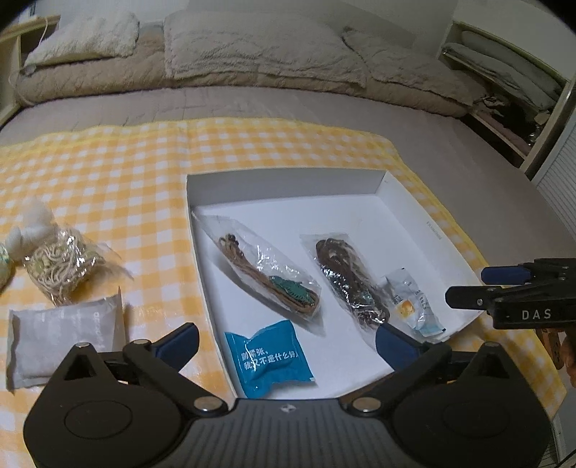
As far as I can tell, the point at column 148, row 193 is 13 inches from the camera.
The depth of the point at column 349, row 58 is 30 inches.
In camera coordinates, the point at column 84, row 363 has a depth of 3 inches.
